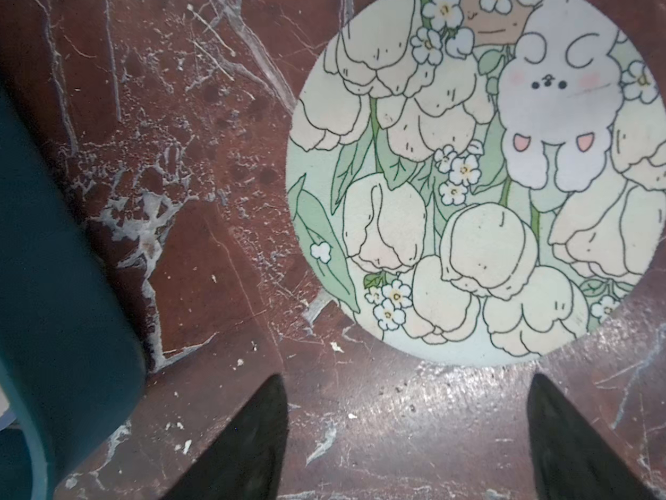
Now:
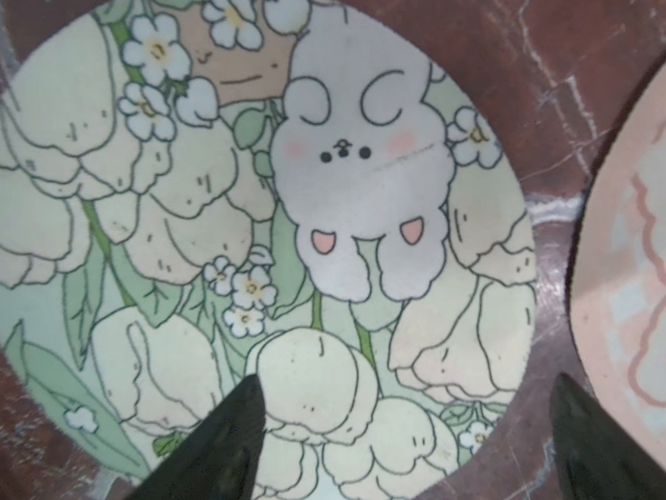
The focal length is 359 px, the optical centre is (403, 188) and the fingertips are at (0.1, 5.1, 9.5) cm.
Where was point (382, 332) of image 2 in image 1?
[549, 214]
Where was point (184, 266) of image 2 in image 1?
[422, 149]
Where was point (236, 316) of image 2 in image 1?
[447, 189]
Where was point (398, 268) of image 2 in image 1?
[570, 167]
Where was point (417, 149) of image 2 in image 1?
[598, 86]
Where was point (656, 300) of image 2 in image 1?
out of view
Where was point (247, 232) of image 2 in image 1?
[471, 130]
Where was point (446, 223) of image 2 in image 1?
[610, 139]
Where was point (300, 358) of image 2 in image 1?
[485, 226]
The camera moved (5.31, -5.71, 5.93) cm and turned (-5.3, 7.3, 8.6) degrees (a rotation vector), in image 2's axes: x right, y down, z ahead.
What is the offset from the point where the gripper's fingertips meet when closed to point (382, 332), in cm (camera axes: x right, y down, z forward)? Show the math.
In image 1: (549, 214)
Lens distortion: small
With the camera's turn undone = (549, 214) rotated by (5.3, -7.3, -8.6) degrees = (498, 163)
Parallax in y = 163 - 332 = -169 px
Pixels from centre = 163 - 188 = -25 px
Depth = (focal length · move down - pixels from centre · move ahead) / parallax = (359 · (-5.71) - (-25) · 5.93) / (-169) = (-2049.89 - (-148.25)) / (-169) = -1901.64 / (-169) = 11.3 cm
Right of the camera ≈ -0.7 cm
Down from the camera ≈ 4.2 cm
From the fingertips = (right, down, depth) - fingertips = (-0.7, 4.2, 11.3) - (0.1, 5.1, 9.5) = (-0.8, -0.9, 1.8) cm
Between the fingers? no
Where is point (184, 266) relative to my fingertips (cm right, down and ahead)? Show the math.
In image 1: (422, 149)
Lens distortion: small
With the camera's turn undone = (422, 149) rotated by (5.3, -7.3, -8.6) degrees = (368, 116)
Parallax in x = 368 - 184 = 184 px
Pixels from centre = 368 - 403 = -35 px
Depth = (focal length · move right - pixels from centre · move ahead) / parallax = (359 · 5.31 - (-35) · 5.93) / 184 = (1906.29 - (-207.55)) / 184 = 2113.84 / 184 = 11.5 cm
Right of the camera ≈ -7.0 cm
Down from the camera ≈ 2.3 cm
From the fingertips = (right, down, depth) - fingertips = (-7.0, 2.3, 11.5) - (0.1, 5.1, 9.5) = (-7.1, -2.8, 2.0) cm
Between the fingers? no
